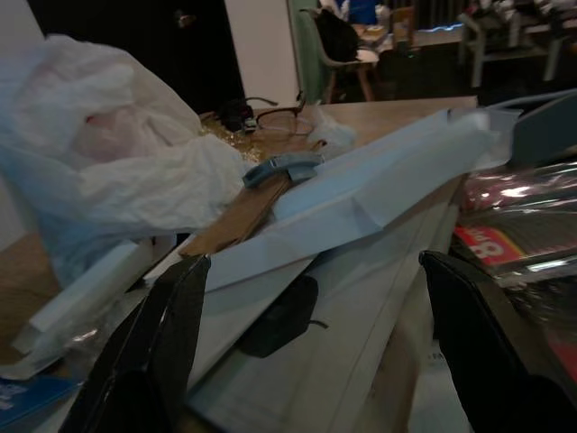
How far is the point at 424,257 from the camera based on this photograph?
0.102 m

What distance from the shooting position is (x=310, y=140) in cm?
49.6

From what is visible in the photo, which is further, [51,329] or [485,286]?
[51,329]

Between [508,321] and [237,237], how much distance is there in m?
0.157

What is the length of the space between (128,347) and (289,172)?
7.72 inches

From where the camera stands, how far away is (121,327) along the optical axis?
0.248ft

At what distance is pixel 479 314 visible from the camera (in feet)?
0.254

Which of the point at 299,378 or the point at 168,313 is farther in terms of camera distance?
the point at 299,378

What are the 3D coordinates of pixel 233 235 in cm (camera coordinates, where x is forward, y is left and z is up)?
(21.6, 3.4, -1.4)

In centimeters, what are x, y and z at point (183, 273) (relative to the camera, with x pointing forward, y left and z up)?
(8.6, 2.5, -1.5)

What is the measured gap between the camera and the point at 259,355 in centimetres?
16.9

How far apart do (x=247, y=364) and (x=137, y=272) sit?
0.356ft

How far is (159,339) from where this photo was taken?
0.236 feet

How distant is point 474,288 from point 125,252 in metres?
0.210

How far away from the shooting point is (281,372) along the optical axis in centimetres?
15.9

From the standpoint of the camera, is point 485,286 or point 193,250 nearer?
point 485,286

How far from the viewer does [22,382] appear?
21.2 cm

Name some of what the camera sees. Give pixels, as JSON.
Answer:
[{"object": "folded paper sheets", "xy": [361, 225]}, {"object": "plastic bag", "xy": [116, 171]}]
